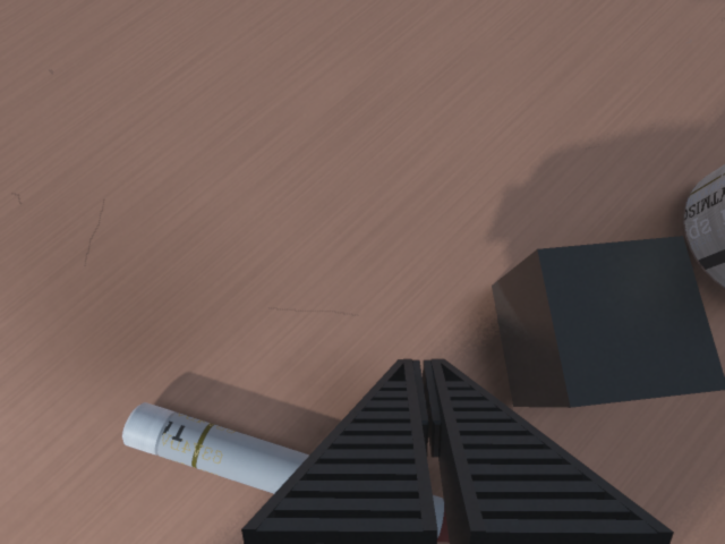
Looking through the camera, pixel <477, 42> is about 20.0 cm away.
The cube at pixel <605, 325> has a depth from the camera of 12.7 cm.
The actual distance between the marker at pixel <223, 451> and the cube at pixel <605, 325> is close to 11.3 cm.
